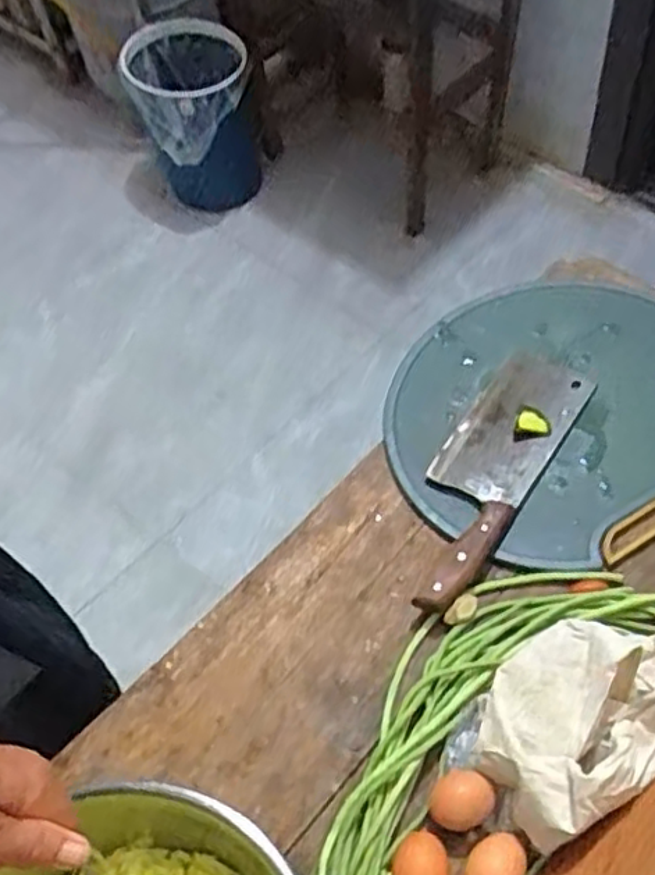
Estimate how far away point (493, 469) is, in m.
0.72
